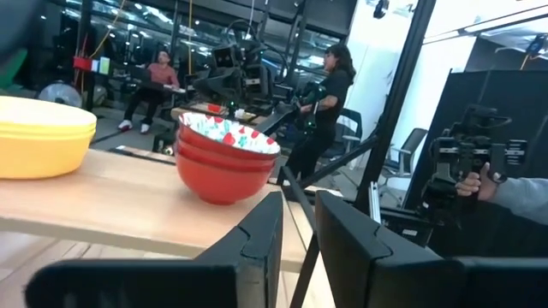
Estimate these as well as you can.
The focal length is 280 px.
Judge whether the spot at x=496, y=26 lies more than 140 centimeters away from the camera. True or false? True
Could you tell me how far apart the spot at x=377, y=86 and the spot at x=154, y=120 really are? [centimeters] Roughly 331.8 centimeters.
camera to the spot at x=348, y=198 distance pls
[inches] That's 33.5 inches.
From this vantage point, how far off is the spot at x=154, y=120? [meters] 4.187 meters from the camera.
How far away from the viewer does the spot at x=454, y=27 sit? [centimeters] It's 369.4 centimeters away.
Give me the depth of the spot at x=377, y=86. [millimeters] I'd say 3930 millimeters.
